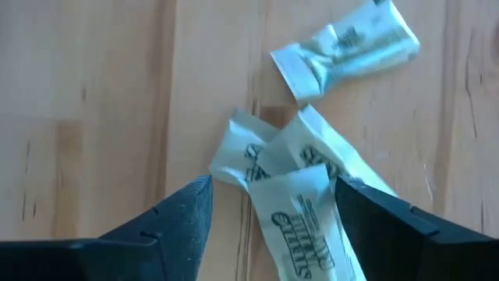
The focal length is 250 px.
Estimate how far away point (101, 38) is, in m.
0.126
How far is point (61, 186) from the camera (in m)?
0.129
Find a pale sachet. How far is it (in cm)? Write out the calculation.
Location: (235, 168)
Endpoints: (233, 183), (260, 120)
Size in the image = sqrt((260 - 233)**2 + (183 - 120)**2) = 69 px
True size ~ 3.2 cm
Depth = focal length * true size / size in the image = 250 * 3.2 / 69 = 11.6 cm
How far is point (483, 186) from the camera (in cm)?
11.4
